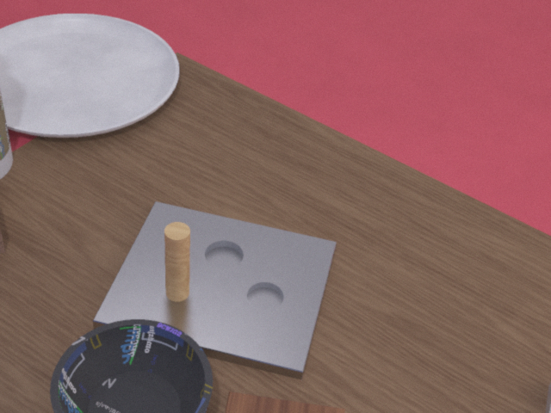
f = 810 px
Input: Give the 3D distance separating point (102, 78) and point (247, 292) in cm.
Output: 27cm
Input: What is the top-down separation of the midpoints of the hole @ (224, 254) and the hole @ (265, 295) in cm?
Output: 4cm
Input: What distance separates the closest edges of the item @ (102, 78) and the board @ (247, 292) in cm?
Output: 8cm
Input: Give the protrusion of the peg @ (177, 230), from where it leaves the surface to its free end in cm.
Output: 5cm
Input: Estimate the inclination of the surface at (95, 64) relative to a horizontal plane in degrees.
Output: 0°
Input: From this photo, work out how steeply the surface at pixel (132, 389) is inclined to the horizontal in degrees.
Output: 0°
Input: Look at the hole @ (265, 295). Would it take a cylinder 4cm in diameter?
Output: no
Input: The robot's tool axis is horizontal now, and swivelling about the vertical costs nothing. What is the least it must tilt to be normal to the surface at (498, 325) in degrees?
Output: 90°
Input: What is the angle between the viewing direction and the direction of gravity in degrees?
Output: 47°
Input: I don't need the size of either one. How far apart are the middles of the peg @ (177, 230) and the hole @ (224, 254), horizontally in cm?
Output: 4cm
